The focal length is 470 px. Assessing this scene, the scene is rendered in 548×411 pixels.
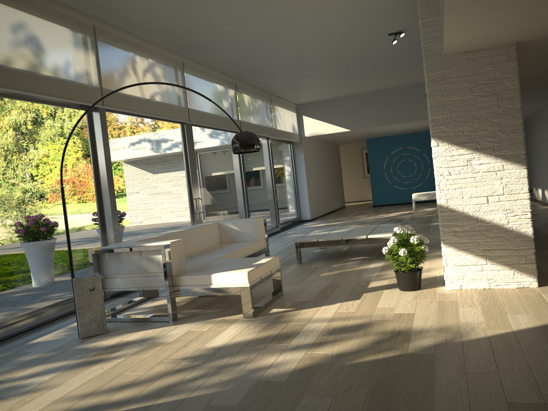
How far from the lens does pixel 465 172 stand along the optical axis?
3.90m

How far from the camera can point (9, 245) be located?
161 inches

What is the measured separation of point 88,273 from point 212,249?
53.7 inches

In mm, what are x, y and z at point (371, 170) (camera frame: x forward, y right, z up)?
(15163, 3121, 925)

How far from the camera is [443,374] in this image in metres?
2.38

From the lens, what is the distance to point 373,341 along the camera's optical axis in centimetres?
296

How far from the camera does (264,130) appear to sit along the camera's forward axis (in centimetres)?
988

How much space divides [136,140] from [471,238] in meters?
3.93

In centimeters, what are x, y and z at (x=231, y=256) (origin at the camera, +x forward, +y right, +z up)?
(512, -45, -61)

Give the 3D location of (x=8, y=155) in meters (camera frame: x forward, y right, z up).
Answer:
(4.15, -2.32, 0.38)

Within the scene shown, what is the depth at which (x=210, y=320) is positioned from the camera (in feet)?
12.6

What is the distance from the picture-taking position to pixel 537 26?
3358mm

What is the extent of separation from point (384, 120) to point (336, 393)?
10.0 meters

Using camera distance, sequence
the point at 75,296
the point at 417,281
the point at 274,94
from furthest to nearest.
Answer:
the point at 274,94
the point at 417,281
the point at 75,296

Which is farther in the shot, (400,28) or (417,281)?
(400,28)

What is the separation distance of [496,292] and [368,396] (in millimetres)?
2021

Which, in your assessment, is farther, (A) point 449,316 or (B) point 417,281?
(B) point 417,281

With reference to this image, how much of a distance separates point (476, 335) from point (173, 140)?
15.8 ft

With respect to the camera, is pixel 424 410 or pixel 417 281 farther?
pixel 417 281

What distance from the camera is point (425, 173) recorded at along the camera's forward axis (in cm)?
1463

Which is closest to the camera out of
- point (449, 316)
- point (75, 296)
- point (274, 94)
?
point (449, 316)

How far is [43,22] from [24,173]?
1.45 m

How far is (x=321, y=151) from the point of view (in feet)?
46.5
